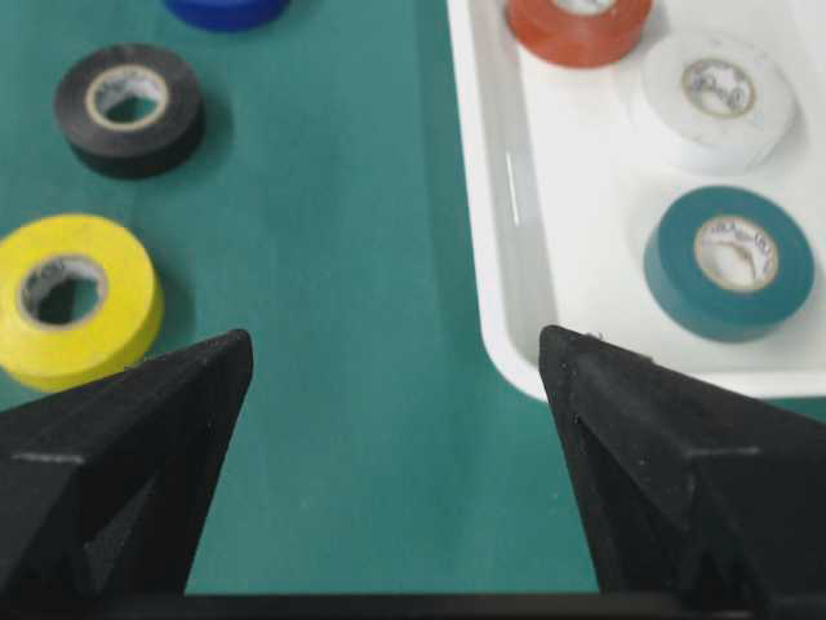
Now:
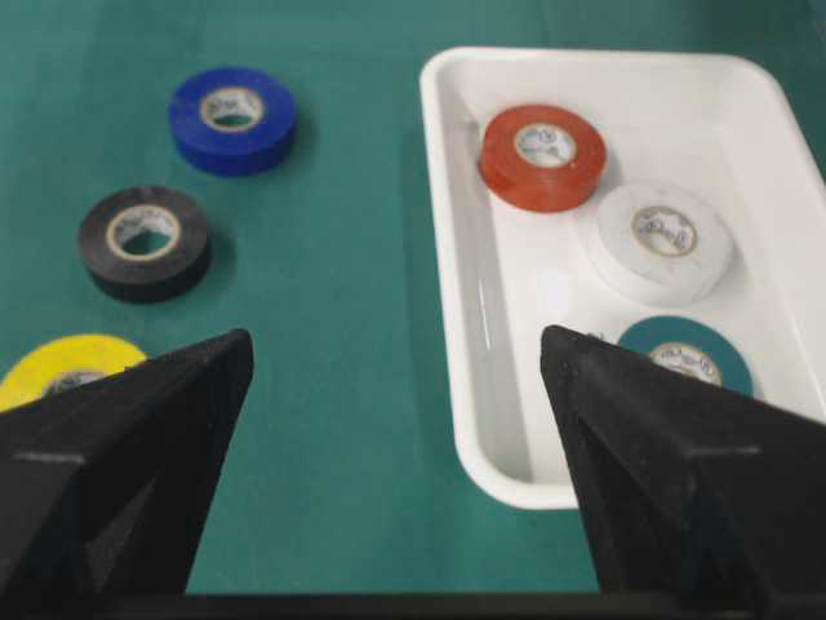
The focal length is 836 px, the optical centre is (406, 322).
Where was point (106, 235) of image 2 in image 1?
[85, 101]
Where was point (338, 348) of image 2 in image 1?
[350, 226]
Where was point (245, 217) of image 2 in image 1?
[242, 78]
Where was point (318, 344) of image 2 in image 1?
[327, 222]
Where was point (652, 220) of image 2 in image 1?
[703, 75]
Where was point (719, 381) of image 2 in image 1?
[776, 260]
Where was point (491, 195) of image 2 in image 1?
[519, 49]
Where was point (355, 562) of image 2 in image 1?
[373, 462]
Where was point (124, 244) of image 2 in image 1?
[106, 111]
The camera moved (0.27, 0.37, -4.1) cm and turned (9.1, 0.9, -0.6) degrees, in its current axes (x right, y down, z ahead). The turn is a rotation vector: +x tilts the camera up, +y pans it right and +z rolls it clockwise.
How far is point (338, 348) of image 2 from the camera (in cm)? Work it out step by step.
Match in image 1: (350, 226)
Lens distortion: small
Without the rotation = (350, 226) rotated by (-9.1, -0.9, 0.6) degrees = (337, 359)
Shift in y = 359 - 348 = 11 px
Pixels from centre = 359 - 322 = 37 px
Depth = (focal length · move down - pixels from centre · move ahead) / shift = (836 · 0.37 - 37 · (-4.1)) / 11 = (309.32 - (-151.7)) / 11 = 461.02 / 11 = 41.9 cm
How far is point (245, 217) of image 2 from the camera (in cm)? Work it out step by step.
Match in image 1: (242, 78)
Lens distortion: small
Without the rotation = (242, 78) rotated by (-9.1, -0.9, 0.6) degrees = (236, 215)
Shift in x = 236 - 245 = -9 px, too small to triangulate
Depth ≈ 46.3 cm
